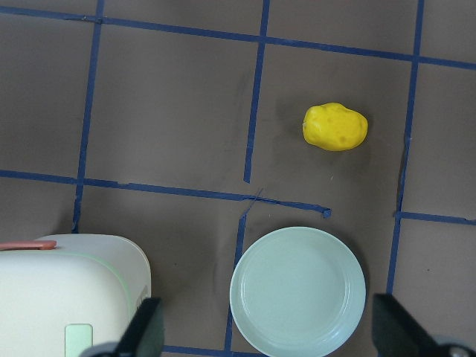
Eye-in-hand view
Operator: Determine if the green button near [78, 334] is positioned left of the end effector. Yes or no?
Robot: Yes
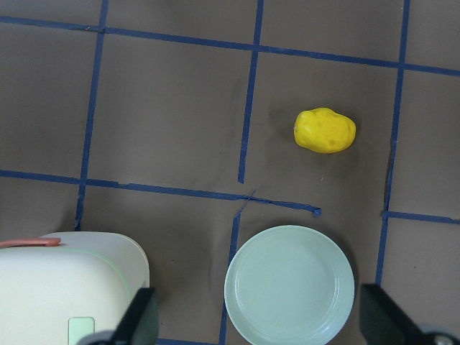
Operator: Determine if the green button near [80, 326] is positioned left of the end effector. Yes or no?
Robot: Yes
